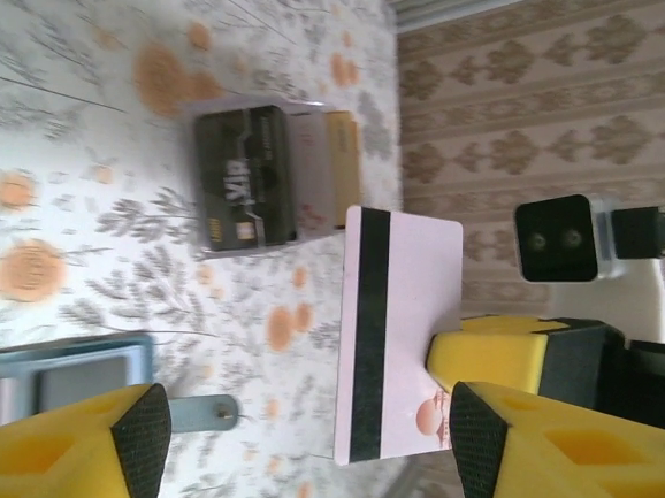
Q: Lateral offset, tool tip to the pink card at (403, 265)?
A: 3.4 cm right
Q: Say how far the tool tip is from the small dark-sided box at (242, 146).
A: 22.5 cm
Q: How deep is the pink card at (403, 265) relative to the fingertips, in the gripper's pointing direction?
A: 7.1 cm
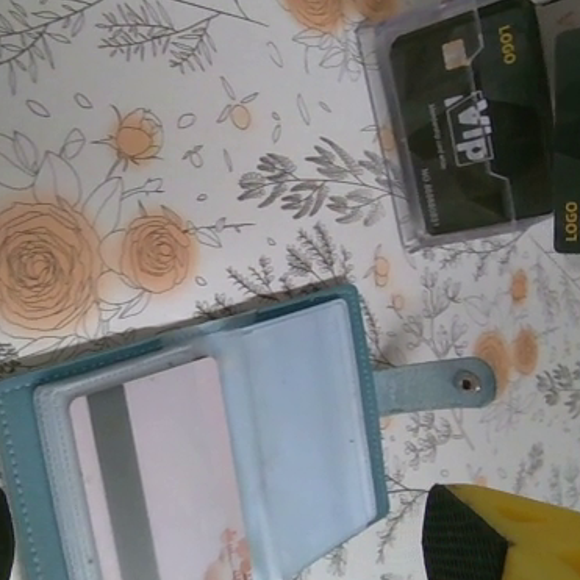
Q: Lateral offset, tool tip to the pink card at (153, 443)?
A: 1.8 cm left
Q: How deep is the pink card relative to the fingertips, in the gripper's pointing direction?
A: 8.1 cm
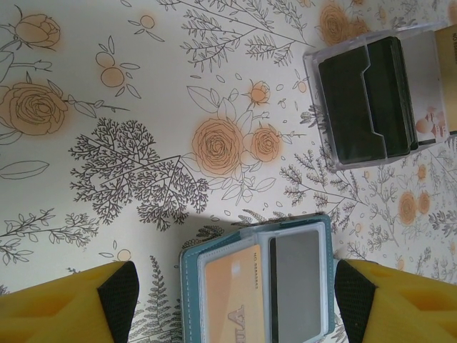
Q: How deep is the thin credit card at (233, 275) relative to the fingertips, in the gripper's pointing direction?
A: 5.7 cm
